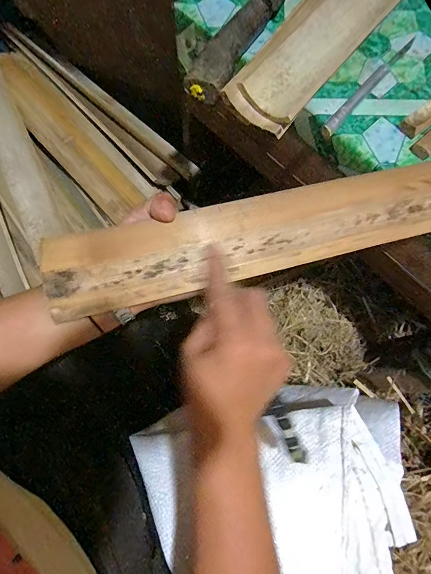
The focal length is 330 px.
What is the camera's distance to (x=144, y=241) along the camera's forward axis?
27.7 centimetres

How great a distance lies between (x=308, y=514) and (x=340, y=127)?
1.299 ft

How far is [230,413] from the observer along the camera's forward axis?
238 millimetres

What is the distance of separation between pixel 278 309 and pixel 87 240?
1.612ft

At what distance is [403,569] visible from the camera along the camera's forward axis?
51.4 centimetres

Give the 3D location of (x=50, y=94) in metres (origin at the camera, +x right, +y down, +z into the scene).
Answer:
(-0.294, -0.345, 0.590)

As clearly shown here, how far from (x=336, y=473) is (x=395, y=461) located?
8.1cm

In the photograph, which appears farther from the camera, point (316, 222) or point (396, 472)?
point (396, 472)

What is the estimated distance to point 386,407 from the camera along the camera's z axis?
17.03 inches

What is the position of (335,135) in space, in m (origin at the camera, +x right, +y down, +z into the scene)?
(0.127, -0.159, 0.347)

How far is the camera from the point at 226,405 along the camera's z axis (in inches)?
9.30

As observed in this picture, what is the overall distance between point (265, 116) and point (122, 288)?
22.4cm

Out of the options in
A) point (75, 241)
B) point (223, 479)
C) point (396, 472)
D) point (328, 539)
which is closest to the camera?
point (223, 479)

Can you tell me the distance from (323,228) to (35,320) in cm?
25.6

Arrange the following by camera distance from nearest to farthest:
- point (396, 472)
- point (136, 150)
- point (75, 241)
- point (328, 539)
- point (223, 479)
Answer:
point (223, 479), point (75, 241), point (328, 539), point (396, 472), point (136, 150)

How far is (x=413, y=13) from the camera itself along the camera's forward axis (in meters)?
0.396

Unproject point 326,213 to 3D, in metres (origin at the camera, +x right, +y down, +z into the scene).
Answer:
(0.099, -0.066, 0.295)

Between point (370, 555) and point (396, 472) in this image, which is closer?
point (370, 555)

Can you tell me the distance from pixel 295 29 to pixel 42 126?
45.0 cm

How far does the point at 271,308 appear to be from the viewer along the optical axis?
70.2cm

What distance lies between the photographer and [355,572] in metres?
0.311

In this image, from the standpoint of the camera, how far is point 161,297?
27.8 centimetres
